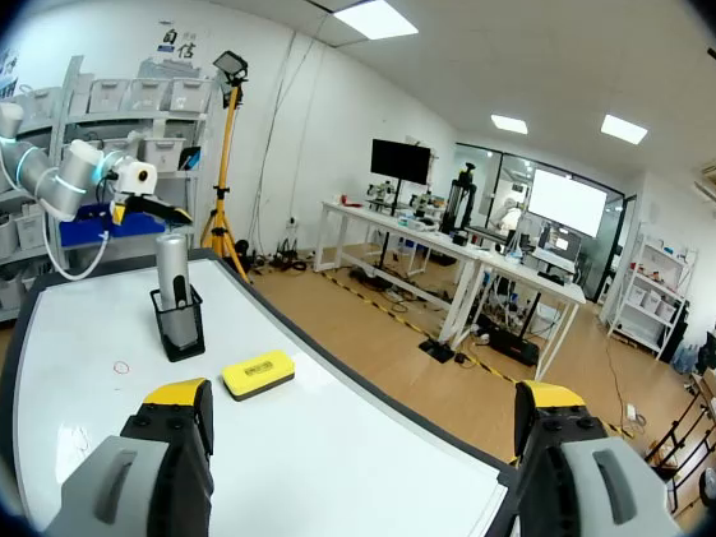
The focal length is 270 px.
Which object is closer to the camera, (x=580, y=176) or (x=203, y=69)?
(x=203, y=69)

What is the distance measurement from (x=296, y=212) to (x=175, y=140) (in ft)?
5.883

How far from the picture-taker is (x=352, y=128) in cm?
314.6

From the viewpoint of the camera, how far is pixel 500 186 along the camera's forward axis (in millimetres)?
4837

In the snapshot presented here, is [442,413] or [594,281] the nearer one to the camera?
[442,413]

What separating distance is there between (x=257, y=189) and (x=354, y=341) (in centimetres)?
177.2

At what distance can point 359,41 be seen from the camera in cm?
222.6

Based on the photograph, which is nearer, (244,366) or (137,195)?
(244,366)

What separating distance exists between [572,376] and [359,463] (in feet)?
7.930

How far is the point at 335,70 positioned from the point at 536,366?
146.13 inches

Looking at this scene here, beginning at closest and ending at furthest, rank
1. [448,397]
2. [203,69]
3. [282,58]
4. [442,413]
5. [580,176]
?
1. [442,413]
2. [448,397]
3. [203,69]
4. [282,58]
5. [580,176]

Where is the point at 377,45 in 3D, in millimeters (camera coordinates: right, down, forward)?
(201, -2541, 2278)

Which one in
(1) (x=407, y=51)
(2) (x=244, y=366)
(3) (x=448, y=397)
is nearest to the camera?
(2) (x=244, y=366)

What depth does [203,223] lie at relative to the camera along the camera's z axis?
7.133 ft

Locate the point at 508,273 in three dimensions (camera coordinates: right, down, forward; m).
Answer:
(0.933, 0.032, 1.486)

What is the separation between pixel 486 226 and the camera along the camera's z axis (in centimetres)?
508.3

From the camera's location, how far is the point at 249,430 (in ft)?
0.909

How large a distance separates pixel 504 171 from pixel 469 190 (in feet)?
5.846

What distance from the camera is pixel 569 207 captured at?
58.71 inches

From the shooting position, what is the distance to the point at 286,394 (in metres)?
0.351

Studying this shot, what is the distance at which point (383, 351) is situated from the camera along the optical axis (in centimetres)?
175.8

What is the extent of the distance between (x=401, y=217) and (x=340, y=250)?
994 millimetres

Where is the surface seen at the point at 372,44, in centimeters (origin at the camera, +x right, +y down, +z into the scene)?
(14.1, -253.8, 225.6)
